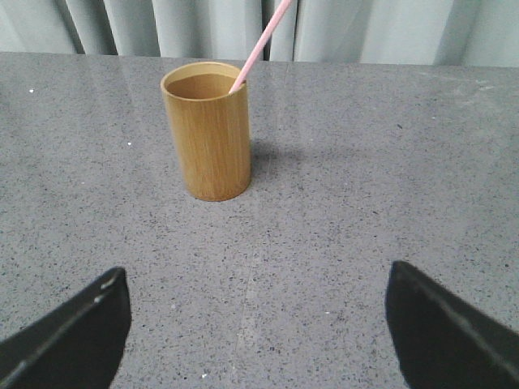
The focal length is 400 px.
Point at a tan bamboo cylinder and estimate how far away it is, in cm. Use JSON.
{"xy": [208, 130], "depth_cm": 37.5}
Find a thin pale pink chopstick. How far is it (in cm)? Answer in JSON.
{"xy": [259, 44], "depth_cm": 35.2}
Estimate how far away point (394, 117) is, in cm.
55.9
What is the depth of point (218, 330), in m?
0.33
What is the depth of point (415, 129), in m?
0.54
